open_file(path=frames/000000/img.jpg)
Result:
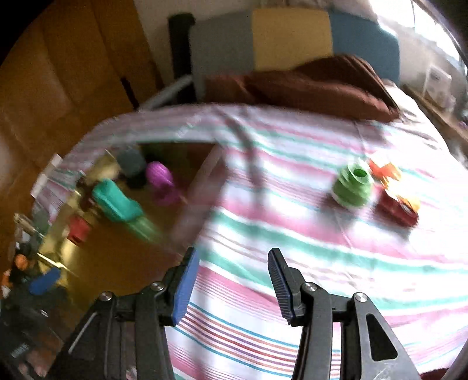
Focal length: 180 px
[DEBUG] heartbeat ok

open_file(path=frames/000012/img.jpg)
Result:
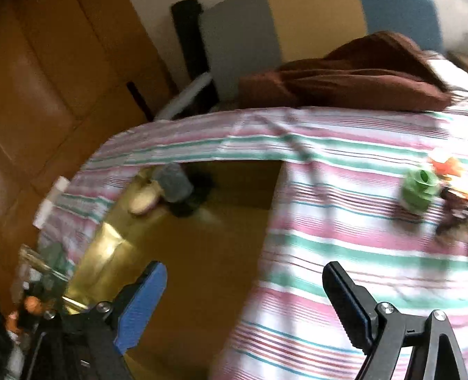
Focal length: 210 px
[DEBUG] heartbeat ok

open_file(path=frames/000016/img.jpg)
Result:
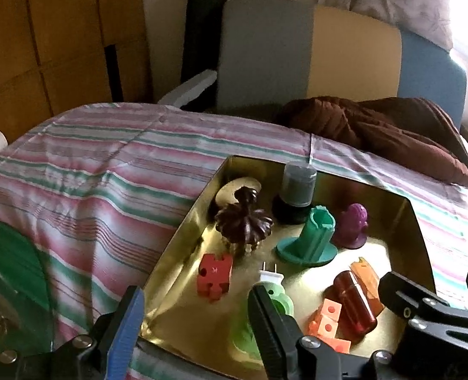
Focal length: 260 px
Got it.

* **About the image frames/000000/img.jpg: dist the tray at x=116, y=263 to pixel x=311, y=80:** 51 cm.
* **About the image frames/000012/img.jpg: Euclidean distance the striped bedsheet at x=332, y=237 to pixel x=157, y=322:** 23 cm.
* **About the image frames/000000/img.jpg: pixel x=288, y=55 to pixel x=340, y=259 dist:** 88 cm.
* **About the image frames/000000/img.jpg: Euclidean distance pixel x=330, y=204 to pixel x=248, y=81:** 37 cm.
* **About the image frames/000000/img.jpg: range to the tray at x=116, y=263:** 20 cm.
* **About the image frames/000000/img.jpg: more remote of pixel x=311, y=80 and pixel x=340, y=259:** Pixel x=311, y=80.
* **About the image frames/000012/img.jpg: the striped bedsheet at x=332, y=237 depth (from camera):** 21 cm.
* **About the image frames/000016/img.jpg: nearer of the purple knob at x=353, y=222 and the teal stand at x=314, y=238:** The teal stand.
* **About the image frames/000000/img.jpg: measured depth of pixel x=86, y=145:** 53 cm.
